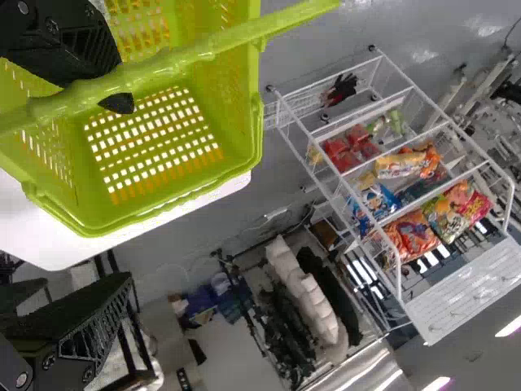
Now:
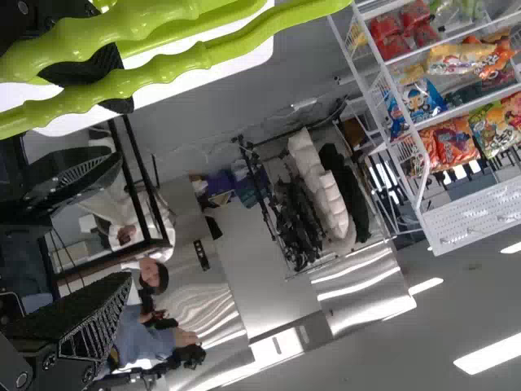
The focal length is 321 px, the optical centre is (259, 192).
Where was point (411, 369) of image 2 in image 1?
out of view
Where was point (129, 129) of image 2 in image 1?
[110, 254]
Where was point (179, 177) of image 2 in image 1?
[158, 298]
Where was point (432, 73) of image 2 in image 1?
[382, 178]
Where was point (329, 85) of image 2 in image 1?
[296, 194]
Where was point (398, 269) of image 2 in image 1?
[400, 372]
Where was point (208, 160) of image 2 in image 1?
[188, 278]
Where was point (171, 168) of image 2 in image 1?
[150, 291]
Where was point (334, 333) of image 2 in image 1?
out of view
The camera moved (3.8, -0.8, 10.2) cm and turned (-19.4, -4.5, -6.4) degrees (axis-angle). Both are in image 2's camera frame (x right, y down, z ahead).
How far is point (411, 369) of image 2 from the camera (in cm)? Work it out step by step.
In image 1: out of view, so can't triangulate
Depth by eye ≈ 292.4 cm
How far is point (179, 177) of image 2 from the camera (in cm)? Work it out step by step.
In image 1: (158, 298)
Lens distortion: small
Corrected for the turn = (158, 298) rotated by (19.4, 4.5, 6.4) degrees = (185, 175)
Shift in x = 185 - 179 = 6 px, too small to triangulate
Depth by eye ≈ 383.6 cm
